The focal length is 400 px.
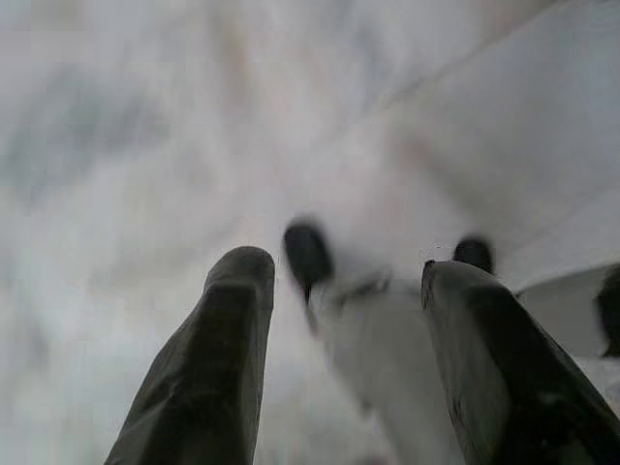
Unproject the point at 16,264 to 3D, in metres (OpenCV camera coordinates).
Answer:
(-0.456, 0.048, 0.598)

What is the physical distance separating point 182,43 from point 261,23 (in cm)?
12.5

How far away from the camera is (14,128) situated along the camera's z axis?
1.939 ft

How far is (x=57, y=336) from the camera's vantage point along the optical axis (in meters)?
0.610

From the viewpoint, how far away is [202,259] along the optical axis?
0.624 meters

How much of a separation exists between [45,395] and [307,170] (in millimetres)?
541

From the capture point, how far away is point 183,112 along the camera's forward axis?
61.0cm

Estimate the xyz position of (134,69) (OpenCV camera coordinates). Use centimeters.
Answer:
(-27.8, -25.2, 60.0)

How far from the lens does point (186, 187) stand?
0.616 meters

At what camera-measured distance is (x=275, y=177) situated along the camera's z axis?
628 mm

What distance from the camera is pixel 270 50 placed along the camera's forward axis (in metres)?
0.616

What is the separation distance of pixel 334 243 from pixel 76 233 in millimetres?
402

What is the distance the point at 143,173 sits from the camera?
609 millimetres

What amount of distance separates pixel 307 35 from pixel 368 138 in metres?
0.188

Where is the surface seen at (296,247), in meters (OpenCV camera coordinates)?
(-0.029, 0.022, 0.616)

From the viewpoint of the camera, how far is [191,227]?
620 millimetres

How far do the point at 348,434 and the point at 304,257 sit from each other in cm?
31.1

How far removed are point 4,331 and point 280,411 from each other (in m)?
0.445
